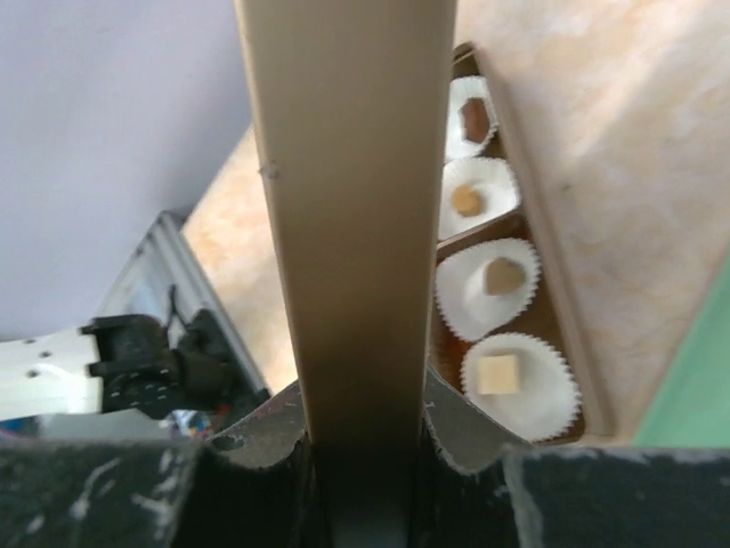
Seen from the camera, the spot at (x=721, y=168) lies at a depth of 31.5 cm.
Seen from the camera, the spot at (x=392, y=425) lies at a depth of 8.1 cm.
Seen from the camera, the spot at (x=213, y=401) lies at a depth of 53.4 cm.
